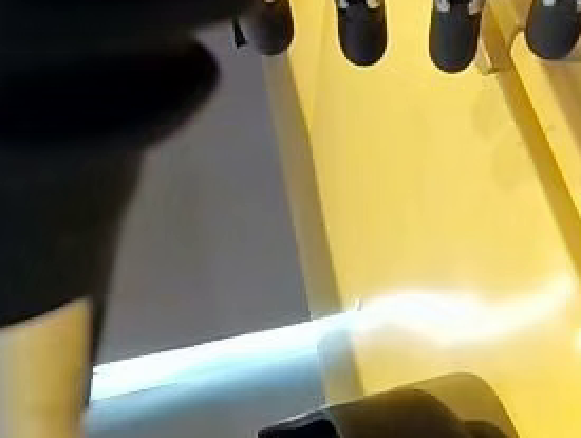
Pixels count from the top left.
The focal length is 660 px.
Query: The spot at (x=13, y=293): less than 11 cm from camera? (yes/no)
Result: yes
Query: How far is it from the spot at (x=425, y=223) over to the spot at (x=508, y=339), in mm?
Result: 78 mm
